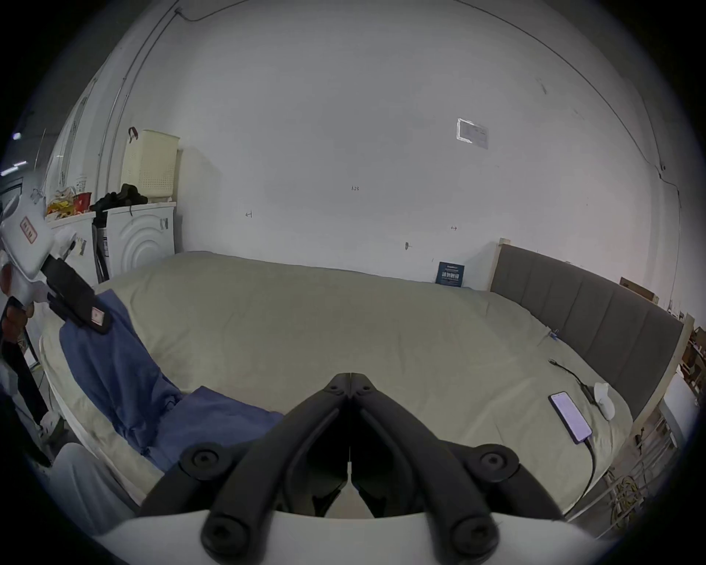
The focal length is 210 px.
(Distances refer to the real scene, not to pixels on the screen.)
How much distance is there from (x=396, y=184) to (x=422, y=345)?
35.58 inches

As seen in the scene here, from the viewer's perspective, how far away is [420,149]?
99.5cm

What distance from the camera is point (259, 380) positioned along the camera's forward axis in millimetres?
333

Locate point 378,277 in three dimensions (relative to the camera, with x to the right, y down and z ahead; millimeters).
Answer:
(137, -30, 1117)

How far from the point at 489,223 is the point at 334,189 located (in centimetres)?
96.8

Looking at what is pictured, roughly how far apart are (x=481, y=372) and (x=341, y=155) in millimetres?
1181

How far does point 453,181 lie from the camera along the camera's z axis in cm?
103.7

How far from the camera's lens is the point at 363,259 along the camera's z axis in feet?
3.938

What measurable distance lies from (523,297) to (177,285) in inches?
59.92

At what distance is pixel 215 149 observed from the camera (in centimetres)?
102.4

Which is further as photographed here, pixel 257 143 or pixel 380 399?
pixel 257 143

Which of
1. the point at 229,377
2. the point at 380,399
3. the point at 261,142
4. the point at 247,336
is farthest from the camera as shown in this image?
the point at 261,142

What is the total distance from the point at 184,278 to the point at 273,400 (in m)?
0.744

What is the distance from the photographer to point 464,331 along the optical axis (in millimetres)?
602

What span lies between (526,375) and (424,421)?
1.119ft

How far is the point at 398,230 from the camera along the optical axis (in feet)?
3.758

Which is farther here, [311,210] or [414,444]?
[311,210]

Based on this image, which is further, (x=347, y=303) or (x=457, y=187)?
(x=457, y=187)

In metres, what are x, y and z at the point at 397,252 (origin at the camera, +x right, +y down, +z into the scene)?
(0.255, -0.178, 1.180)

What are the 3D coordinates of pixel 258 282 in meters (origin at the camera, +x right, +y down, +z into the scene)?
(-0.387, -0.003, 0.798)

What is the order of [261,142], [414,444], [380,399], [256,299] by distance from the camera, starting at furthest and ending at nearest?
[261,142] > [256,299] > [380,399] > [414,444]

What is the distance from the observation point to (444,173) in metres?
1.028

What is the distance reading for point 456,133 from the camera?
94.1 centimetres
